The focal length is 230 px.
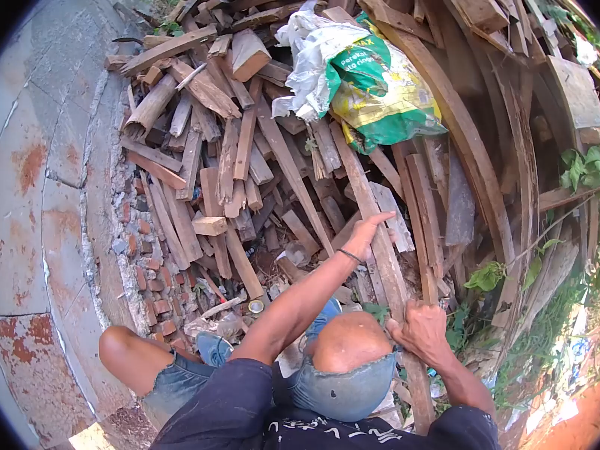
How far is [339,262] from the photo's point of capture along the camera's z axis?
0.401 m

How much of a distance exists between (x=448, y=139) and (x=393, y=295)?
484mm

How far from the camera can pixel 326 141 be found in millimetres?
634

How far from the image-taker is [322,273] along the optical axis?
15.20 inches

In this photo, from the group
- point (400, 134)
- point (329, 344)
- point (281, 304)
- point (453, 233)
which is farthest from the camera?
point (453, 233)

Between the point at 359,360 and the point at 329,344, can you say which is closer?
the point at 359,360

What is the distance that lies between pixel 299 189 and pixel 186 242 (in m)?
0.468

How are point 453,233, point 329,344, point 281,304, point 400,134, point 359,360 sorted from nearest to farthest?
1. point 359,360
2. point 329,344
3. point 281,304
4. point 400,134
5. point 453,233

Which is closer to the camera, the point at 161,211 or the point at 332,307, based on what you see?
the point at 332,307

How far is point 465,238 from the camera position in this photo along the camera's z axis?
57.2 centimetres

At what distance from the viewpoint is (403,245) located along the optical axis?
0.700m

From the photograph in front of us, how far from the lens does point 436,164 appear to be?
0.593 m

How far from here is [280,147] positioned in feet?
2.543

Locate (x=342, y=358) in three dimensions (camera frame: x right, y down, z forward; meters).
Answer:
(0.041, 0.130, 0.195)

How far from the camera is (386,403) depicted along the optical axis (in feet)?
1.950

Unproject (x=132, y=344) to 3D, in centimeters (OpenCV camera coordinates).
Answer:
(-30.2, 20.9, 28.8)

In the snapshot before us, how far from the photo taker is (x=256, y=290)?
33.21 inches

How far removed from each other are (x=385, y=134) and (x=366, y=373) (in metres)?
0.480

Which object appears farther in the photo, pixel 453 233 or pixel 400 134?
pixel 453 233

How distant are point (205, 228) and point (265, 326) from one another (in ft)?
1.870

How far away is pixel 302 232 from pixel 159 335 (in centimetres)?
78.2

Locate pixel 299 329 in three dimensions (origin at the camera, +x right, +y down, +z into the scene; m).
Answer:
(-0.002, 0.166, 0.339)

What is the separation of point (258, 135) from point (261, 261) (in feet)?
2.120
